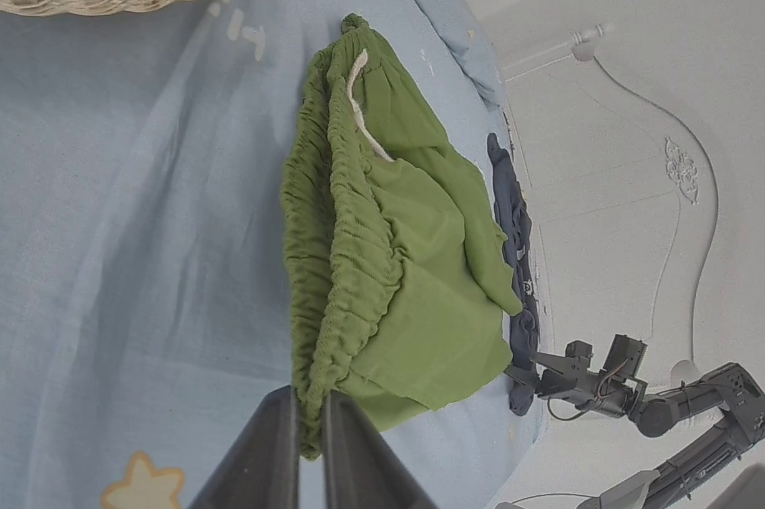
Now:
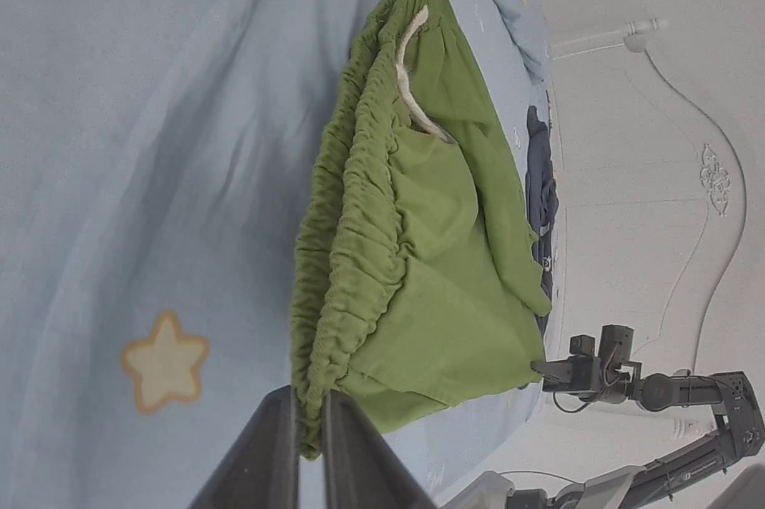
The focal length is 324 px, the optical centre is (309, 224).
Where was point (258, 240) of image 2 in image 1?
[216, 367]
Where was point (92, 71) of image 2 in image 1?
[25, 235]
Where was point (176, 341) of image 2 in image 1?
[151, 476]
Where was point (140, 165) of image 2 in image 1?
[87, 323]
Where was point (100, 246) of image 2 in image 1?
[63, 407]
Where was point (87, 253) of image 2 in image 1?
[52, 416]
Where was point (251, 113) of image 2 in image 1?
[193, 241]
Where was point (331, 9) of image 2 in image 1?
[268, 102]
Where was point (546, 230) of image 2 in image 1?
[523, 252]
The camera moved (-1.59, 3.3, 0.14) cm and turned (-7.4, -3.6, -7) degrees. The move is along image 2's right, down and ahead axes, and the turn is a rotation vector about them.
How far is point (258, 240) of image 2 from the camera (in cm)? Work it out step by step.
Match in image 1: (216, 367)
Lens distortion: too large to triangulate
Depth by eye ≈ 13.8 cm
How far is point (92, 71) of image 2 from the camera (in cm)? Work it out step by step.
Match in image 1: (25, 235)
Lens distortion: too large to triangulate
Depth by eye ≈ 9.1 cm
